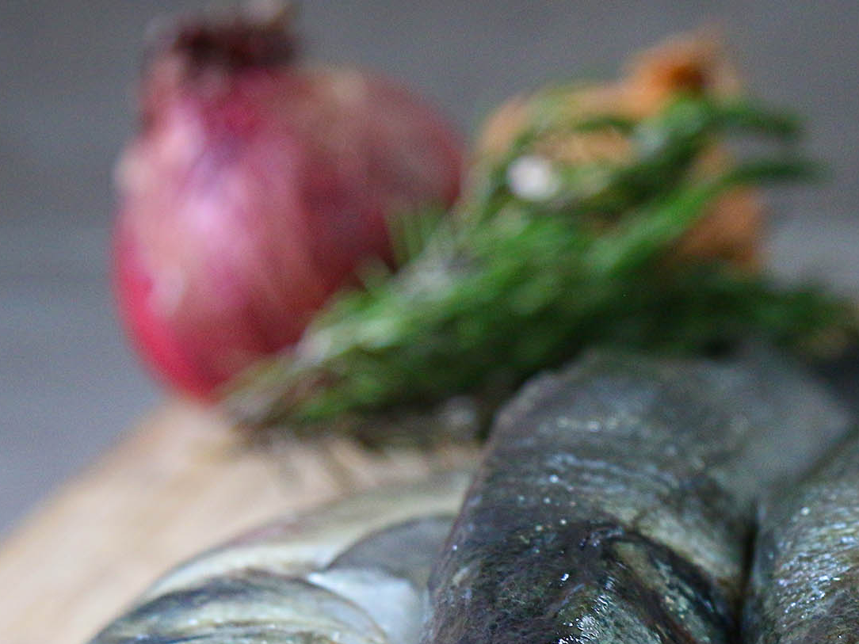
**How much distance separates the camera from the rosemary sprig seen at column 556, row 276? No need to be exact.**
51 cm.

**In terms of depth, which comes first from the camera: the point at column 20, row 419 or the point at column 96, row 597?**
The point at column 96, row 597.

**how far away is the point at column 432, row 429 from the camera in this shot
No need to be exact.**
51 cm.

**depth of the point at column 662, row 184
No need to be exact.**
54 cm.

